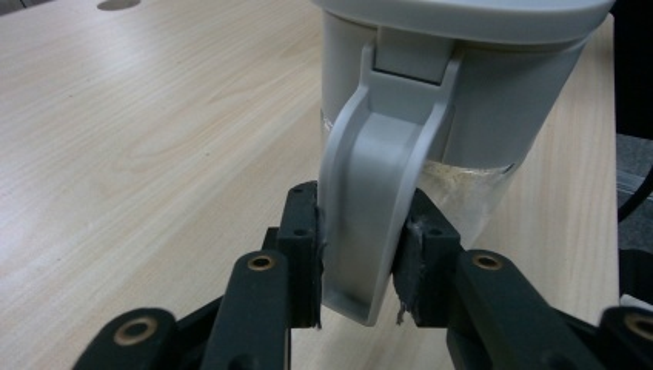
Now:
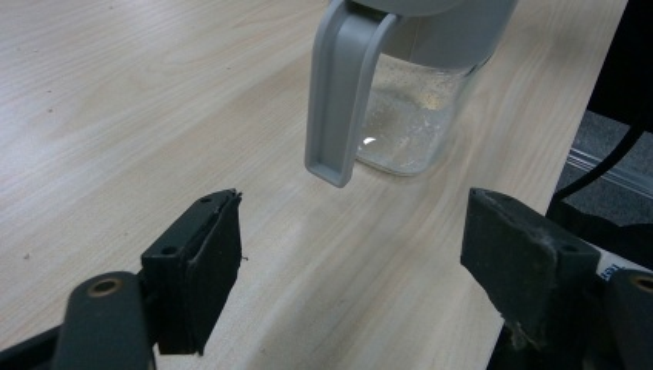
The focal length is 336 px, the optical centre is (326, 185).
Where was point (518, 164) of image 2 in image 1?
[564, 235]
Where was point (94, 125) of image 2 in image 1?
[47, 253]
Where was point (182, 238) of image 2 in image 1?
on the gripper
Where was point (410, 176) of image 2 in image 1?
hidden
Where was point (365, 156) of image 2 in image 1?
hidden
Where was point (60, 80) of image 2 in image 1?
[6, 196]
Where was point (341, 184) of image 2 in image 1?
[370, 322]
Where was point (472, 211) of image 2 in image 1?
on the gripper
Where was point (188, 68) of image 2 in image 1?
[161, 160]
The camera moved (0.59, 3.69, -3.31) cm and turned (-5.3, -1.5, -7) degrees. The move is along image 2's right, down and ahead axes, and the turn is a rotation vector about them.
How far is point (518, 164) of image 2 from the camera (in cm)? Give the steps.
Match in image 1: (564, 235)
Lens distortion: small
Corrected for the turn = (564, 235) rotated by (5.3, 1.5, 7) degrees = (568, 233)
Disparity in y = 233 − 164 = 69 px
Pixels from centre = 233 − 185 = 48 px
Depth = (focal length × move down − pixels from centre × move ahead) / disparity = (336 × 3.69 − 48 × (-3.31)) / 69 = (1239.84 − (-158.88)) / 69 = 1398.72 / 69 = 20.3 cm
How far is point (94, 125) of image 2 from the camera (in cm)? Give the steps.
Match in image 1: (47, 253)
Lens distortion: small
Corrected for the turn = (47, 253) rotated by (5.3, 1.5, 7) degrees = (60, 187)
Disparity in y = 187 − 125 = 62 px
Pixels from centre = 187 − 185 = 2 px
Depth = (focal length × move down − pixels from centre × move ahead) / disparity = (336 × 3.69 − 2 × (-3.31)) / 62 = (1239.84 − (-6.62)) / 62 = 1246.46 / 62 = 20.1 cm
